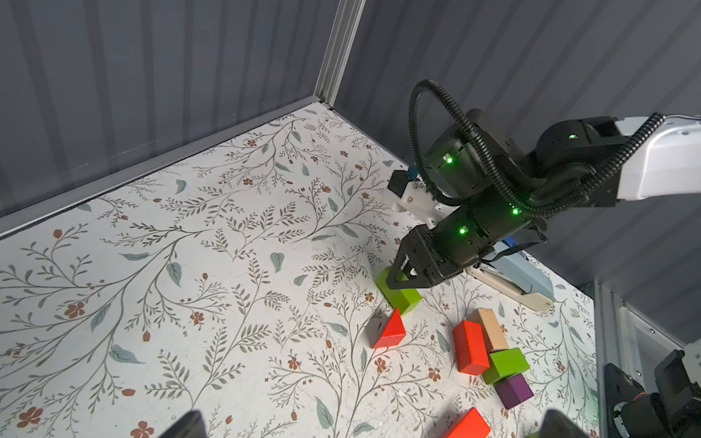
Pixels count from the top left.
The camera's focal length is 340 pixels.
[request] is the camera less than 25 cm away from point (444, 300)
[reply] No.
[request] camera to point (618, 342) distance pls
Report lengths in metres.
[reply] 0.587 m.
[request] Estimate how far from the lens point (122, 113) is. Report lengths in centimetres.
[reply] 44.8 cm.
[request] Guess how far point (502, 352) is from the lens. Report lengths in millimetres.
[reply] 443 mm.
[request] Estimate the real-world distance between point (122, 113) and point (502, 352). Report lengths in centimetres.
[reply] 57.2 cm.
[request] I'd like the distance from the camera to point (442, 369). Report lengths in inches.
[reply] 16.9 in.
